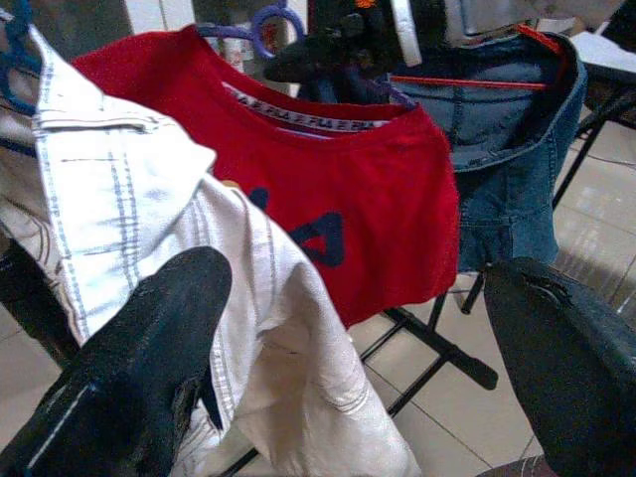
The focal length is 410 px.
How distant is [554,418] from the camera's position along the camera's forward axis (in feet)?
0.24

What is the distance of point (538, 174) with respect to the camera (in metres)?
0.56

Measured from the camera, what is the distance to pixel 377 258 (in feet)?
1.32

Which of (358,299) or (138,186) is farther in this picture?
(358,299)

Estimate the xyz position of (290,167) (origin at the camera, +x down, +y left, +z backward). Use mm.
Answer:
(-63, 27, -362)

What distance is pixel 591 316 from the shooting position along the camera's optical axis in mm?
69

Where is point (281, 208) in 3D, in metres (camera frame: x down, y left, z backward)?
(-0.028, 0.036, -0.379)

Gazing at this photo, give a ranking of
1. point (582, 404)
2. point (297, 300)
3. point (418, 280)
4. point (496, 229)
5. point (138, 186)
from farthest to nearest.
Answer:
1. point (496, 229)
2. point (418, 280)
3. point (297, 300)
4. point (138, 186)
5. point (582, 404)

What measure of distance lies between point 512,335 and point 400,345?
95.0 centimetres

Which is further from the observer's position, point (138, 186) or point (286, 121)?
point (286, 121)

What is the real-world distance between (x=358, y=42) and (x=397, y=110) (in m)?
0.07

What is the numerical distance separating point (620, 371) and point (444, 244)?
0.33 meters

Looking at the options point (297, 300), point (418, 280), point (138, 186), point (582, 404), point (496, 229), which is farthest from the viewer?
point (496, 229)

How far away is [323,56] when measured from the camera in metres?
0.28

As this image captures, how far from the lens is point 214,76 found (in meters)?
0.33

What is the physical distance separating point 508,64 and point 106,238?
0.52 m

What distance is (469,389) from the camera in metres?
0.93

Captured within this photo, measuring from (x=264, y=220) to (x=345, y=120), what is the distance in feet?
0.52

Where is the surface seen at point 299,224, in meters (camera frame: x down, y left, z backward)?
(-0.013, 0.020, -0.385)

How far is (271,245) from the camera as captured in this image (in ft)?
0.72

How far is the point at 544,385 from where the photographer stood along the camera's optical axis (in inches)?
3.04

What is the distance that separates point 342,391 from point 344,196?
0.17 metres

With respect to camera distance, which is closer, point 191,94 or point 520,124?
point 191,94
